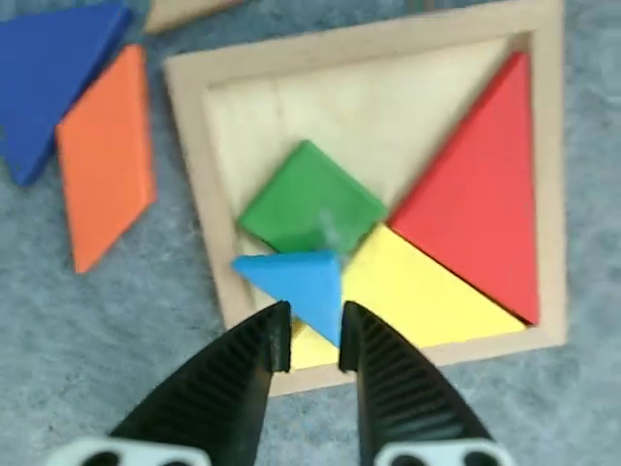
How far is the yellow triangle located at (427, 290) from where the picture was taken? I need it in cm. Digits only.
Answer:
15.3
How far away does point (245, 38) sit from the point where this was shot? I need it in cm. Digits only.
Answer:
13.9
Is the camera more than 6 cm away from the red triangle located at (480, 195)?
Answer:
yes
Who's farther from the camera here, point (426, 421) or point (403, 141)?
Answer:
point (403, 141)
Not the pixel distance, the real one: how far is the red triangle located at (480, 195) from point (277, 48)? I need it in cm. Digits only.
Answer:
8.0
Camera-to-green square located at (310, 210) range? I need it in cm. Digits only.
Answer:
14.4
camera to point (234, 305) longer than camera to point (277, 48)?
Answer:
yes
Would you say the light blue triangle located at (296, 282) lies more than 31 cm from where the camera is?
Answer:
no
